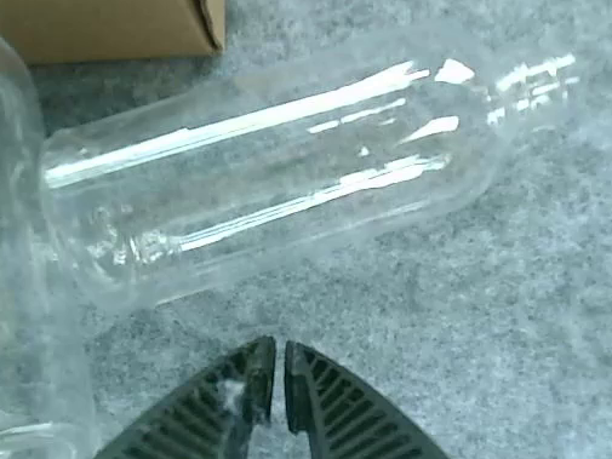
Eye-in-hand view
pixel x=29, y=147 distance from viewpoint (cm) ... 14.4
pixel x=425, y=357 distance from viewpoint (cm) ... 13.3
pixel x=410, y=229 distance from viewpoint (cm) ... 13.9
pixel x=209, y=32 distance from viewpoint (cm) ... 13.9
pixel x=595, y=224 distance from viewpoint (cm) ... 13.5
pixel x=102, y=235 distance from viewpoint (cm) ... 14.4
